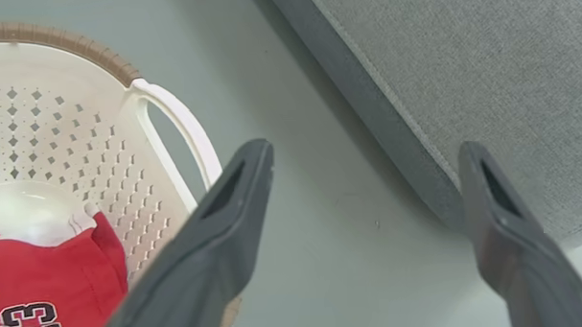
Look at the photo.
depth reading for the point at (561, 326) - 6.5 centimeters.
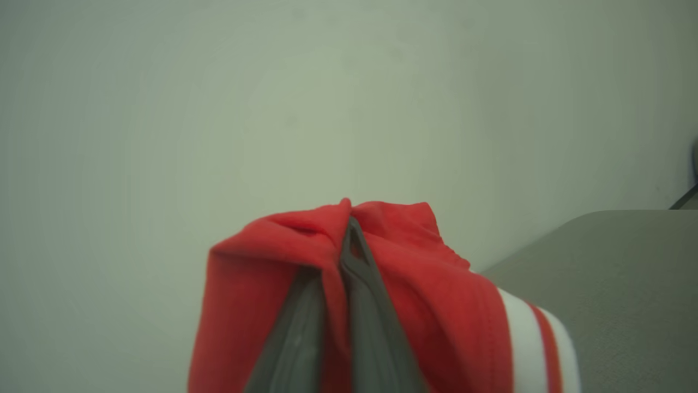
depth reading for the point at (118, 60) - 37.6 centimeters.
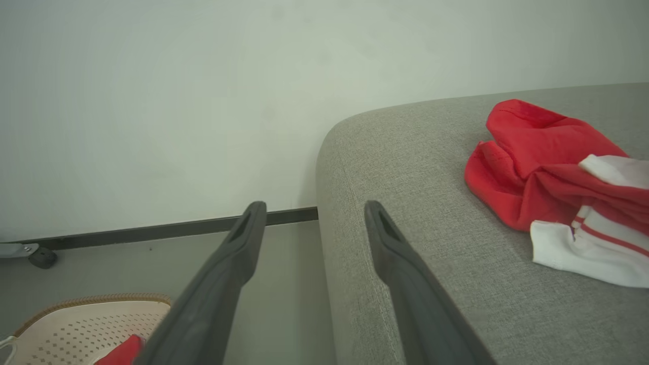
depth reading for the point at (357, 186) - 28.1 centimeters.
